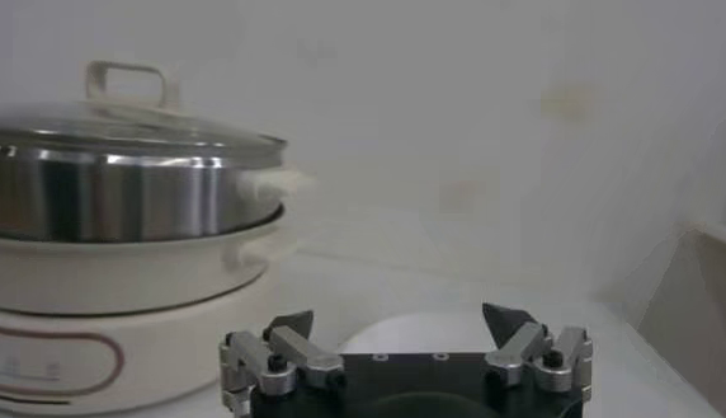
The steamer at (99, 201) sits 28.8 cm from the camera.
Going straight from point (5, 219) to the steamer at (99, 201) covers 5.6 cm.
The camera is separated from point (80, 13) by 79.4 cm.
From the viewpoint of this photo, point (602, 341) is 55.0 cm away.
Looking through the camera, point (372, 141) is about 73.1 cm away.
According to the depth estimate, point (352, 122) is 73.5 cm from the camera.
